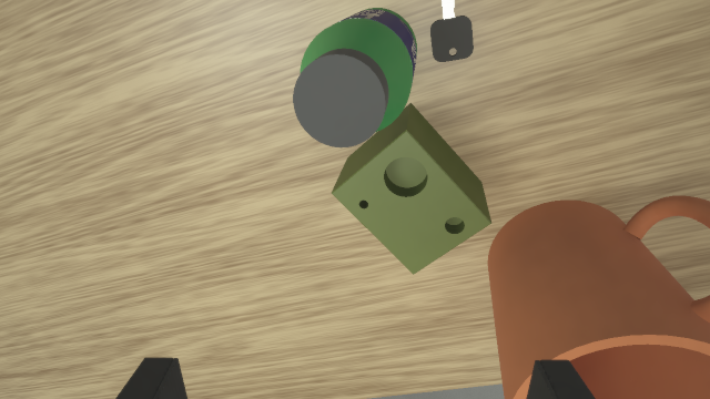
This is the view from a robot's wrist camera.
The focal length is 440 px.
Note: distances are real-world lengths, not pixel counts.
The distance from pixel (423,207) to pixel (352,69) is 10 cm.
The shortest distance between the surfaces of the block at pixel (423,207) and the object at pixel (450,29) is 3 cm.
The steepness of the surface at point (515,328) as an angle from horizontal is 88 degrees.
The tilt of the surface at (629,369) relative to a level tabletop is 88 degrees.
